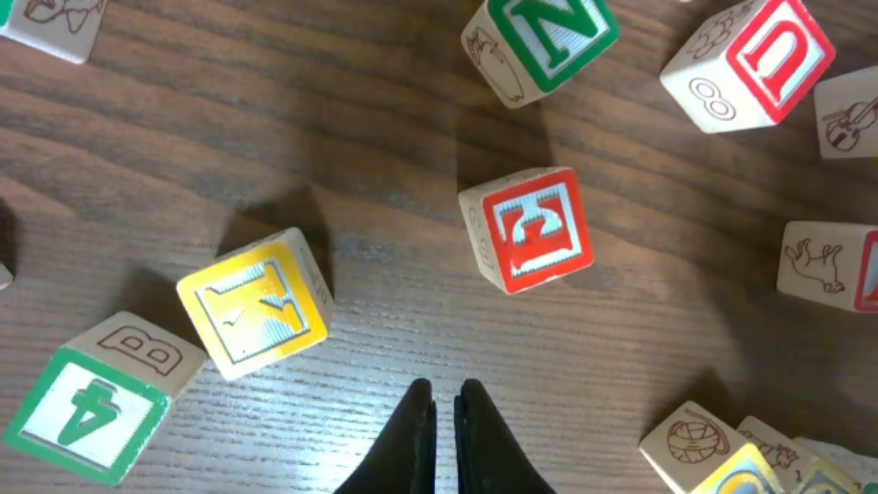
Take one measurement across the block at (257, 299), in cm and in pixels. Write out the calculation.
Real span ≈ 3.1 cm
Endpoints: (234, 251), (284, 357)
Apparent span = √((284 − 234)² + (357 − 251)²) = 117 px
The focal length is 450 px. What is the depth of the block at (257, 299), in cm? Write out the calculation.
Distance = focal length × real span ÷ apparent span = 450 × 3.1 ÷ 117 = 11.9 cm
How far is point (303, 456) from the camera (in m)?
0.157
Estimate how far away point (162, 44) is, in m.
0.130
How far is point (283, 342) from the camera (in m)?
0.120
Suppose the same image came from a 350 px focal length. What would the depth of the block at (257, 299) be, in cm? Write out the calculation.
Distance = focal length × real span ÷ apparent span = 350 × 3.1 ÷ 117 = 9.3 cm
